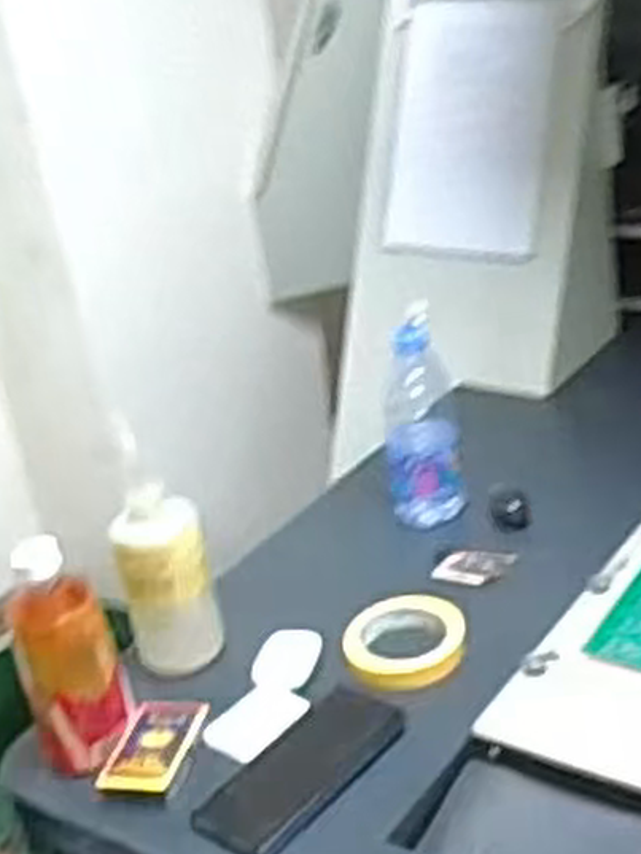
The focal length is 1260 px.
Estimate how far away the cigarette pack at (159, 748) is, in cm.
97.9
